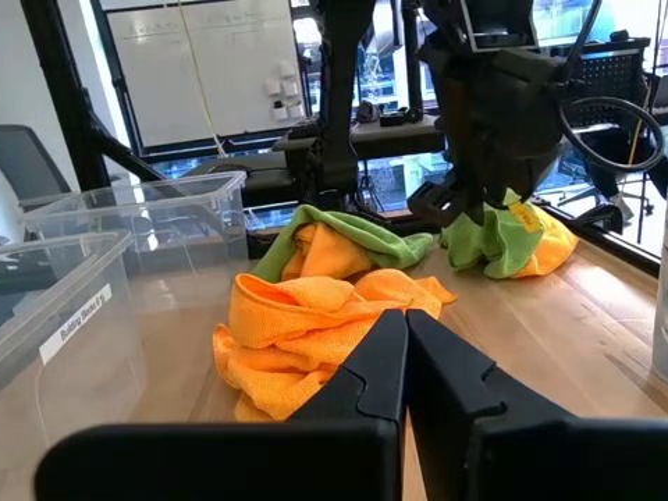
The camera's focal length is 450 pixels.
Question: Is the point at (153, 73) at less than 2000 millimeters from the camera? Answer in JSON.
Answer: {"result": false}

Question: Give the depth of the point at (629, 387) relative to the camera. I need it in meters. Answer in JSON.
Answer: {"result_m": 0.339}

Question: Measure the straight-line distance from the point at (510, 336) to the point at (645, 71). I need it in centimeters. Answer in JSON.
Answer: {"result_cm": 245.1}

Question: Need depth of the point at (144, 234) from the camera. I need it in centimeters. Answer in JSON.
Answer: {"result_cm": 57.4}

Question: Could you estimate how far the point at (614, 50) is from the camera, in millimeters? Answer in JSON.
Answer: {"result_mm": 2113}

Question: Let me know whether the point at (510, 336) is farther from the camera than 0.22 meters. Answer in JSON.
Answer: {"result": true}

